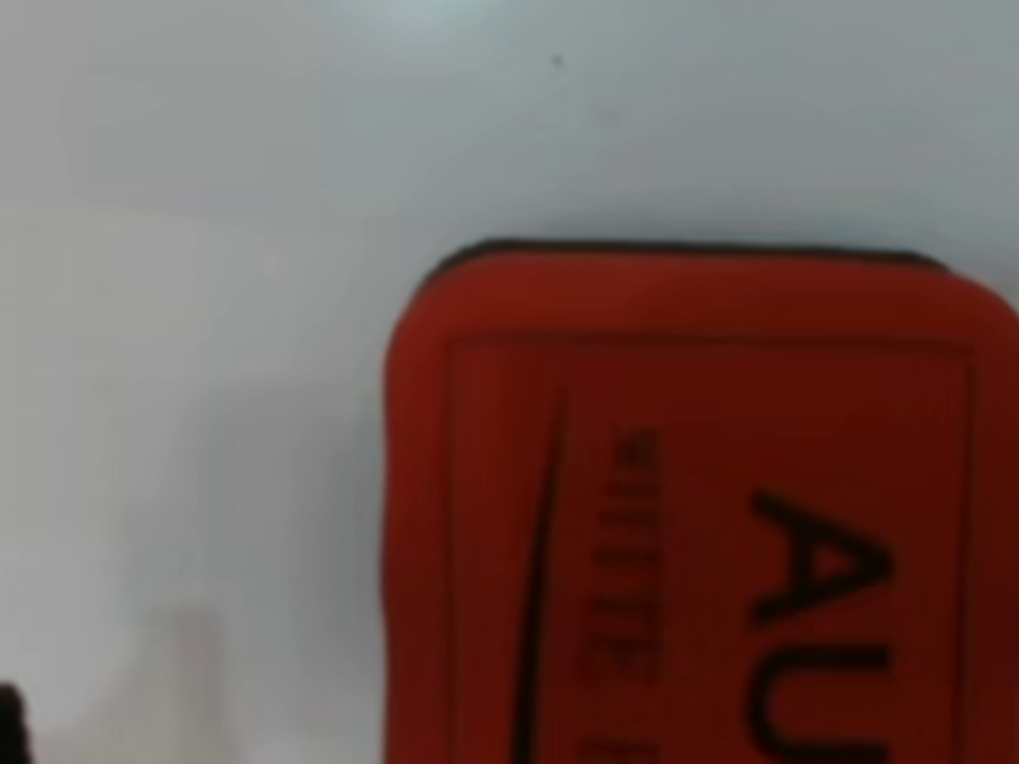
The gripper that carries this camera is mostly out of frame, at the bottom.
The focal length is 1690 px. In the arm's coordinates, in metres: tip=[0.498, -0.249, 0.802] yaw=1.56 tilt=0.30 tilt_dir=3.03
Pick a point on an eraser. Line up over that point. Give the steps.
Eraser: at (709, 612)
Spot straight below the gripper: (627, 604)
Error right in the picture ≈ 0.008 m
Error up in the picture ≈ -0.001 m
Picture right, in the arm's axes = (cos(yaw), sin(yaw)) = (cos(1.56), sin(1.56)) = (0.011, 1.000)
Picture up, in the arm's axes = (-sin(yaw), cos(yaw)) = (-1.000, 0.011)
Move = error right × picture right + error up × picture up = 0.008 × (0.011, 1.000) + (-0.001) × (-1.000, 0.011) = (0.001, 0.008) m
New position = tip + move = (0.498, -0.249) + (0.001, 0.008) = (0.499, -0.241) m
Distance to move = √(0.001² + 0.008²) = 0.008 m
Lined up before the move (within 0.02 m)? 0.008 < 0.02, so yes
